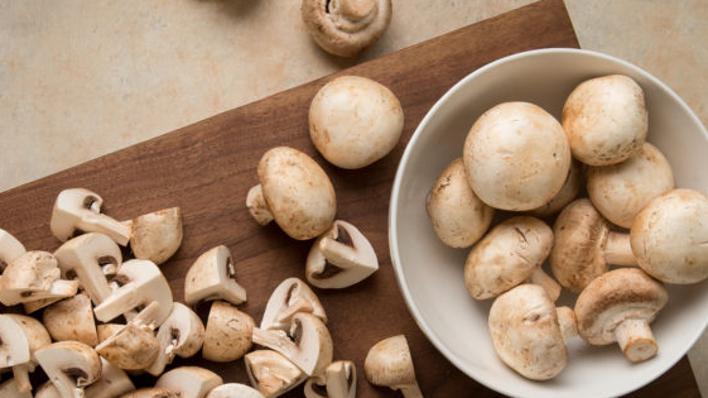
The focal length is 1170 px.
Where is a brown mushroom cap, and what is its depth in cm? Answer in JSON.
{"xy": [516, 156], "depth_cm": 55.6}
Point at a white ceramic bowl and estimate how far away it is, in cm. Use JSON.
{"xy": [446, 263], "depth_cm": 62.5}
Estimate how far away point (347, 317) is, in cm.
64.3
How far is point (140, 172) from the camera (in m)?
0.65
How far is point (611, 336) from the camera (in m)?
0.58
